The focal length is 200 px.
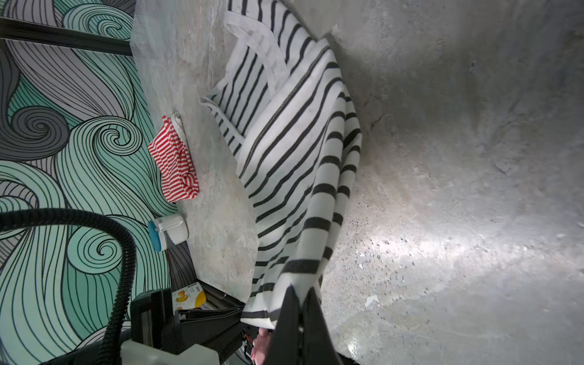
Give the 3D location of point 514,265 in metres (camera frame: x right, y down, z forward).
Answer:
(0.137, 0.052, 0.131)

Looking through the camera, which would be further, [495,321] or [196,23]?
[196,23]

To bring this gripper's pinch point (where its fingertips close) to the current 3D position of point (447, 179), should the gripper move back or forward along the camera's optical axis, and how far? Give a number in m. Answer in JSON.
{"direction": "forward", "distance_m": 0.052}

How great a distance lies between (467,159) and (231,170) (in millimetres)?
316

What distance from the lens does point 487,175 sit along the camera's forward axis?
131mm

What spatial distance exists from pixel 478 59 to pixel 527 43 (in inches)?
0.78

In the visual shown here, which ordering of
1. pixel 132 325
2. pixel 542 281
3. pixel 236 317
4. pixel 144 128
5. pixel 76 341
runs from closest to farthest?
pixel 542 281 < pixel 132 325 < pixel 236 317 < pixel 76 341 < pixel 144 128

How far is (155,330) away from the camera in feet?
0.566

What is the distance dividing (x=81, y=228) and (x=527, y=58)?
83.9 cm

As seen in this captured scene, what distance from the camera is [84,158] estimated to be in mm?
562

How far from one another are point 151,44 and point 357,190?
60.3 cm

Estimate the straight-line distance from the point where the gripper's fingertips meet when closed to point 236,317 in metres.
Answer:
0.162

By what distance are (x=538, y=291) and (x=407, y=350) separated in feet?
0.397

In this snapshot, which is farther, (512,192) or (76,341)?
(76,341)

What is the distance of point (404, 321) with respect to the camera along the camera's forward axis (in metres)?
0.192

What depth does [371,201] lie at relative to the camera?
0.619 ft

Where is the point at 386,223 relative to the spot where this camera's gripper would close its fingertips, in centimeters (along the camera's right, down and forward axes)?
(7.8, -1.4, 9.0)

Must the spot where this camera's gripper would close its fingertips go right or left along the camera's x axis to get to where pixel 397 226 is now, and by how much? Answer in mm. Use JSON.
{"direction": "right", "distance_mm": 86}

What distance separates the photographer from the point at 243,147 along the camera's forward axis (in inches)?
10.87

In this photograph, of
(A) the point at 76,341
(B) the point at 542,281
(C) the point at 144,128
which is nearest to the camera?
(B) the point at 542,281

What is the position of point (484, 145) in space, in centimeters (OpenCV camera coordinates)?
(11.6, -2.0, 12.9)

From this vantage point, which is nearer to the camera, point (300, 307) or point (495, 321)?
point (300, 307)

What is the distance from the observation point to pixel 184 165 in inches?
18.25

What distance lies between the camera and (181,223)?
591 mm

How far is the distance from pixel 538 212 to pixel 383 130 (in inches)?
4.03

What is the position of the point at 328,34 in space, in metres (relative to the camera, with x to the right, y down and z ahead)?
(0.026, -0.121, 0.183)

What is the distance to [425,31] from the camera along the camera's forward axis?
0.137 meters
